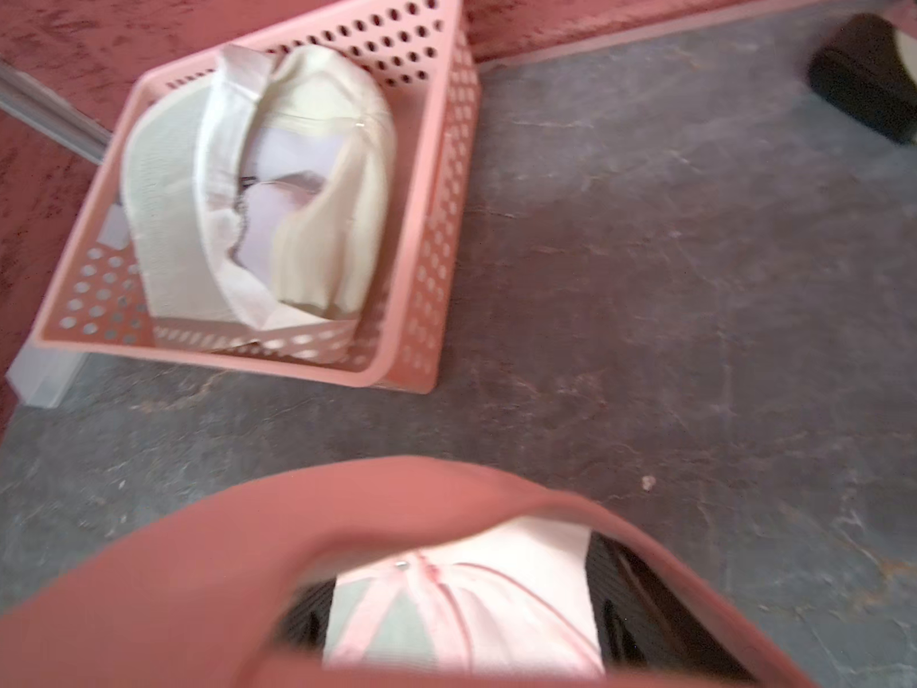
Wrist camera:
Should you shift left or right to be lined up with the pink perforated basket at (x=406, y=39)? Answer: Left
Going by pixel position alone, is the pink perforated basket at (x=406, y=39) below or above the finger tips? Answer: Above
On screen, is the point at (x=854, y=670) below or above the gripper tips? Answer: Below
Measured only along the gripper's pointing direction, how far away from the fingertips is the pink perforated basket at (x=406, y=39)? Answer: 0.294 m
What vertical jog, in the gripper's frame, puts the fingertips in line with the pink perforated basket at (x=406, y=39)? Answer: Up by 0.146 m
